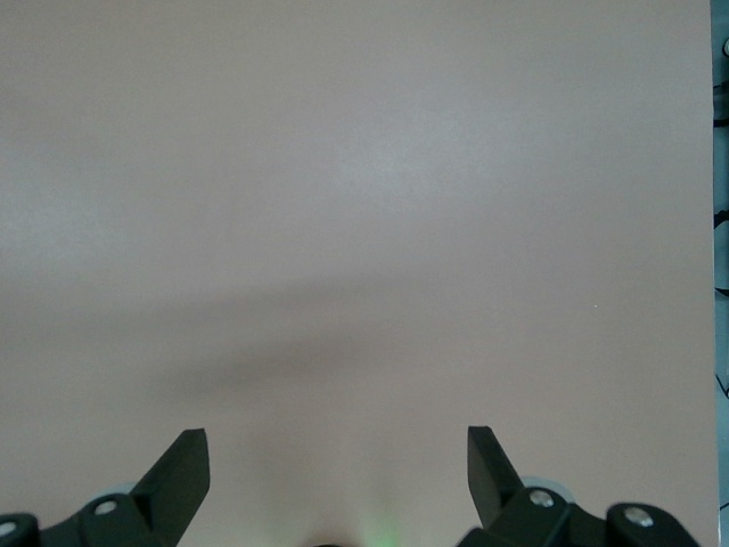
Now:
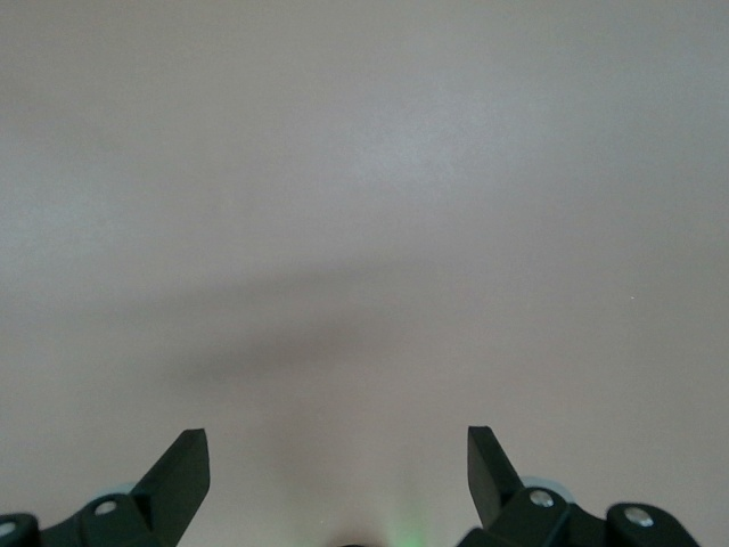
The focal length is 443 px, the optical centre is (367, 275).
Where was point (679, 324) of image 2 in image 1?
[640, 331]
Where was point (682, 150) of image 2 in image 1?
[641, 169]
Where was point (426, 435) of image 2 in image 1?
[401, 437]
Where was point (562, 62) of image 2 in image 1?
[528, 84]
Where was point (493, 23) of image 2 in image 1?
[465, 47]
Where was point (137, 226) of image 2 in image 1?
[124, 231]
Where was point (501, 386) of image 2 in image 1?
[473, 390]
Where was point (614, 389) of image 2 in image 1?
[580, 393]
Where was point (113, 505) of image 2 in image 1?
on the gripper
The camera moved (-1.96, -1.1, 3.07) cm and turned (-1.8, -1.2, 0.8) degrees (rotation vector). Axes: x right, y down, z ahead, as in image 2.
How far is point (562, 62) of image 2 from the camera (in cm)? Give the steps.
Match in image 1: (528, 84)
Lens distortion: small
Corrected for the turn = (528, 84) rotated by (1.8, 1.2, -0.8) degrees = (538, 63)
Disparity in x = 538 − 562 = -24 px
Pixels from centre = 538 − 367 = 171 px
Depth = (focal length × move right − pixels from centre × move ahead) / disparity = (443 × (-1.96) − 171 × 3.07) / (-24) = (-868.28 − 524.97) / (-24) = -1393.25 / (-24) = 58.1 cm
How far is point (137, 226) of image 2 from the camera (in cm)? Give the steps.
Match in image 1: (124, 231)
Lens distortion: small
Corrected for the turn = (124, 231) rotated by (1.8, 1.2, -0.8) degrees = (134, 221)
Disparity in y = 221 − 226 = -5 px, too small to triangulate
Depth by eye ≈ 62.6 cm
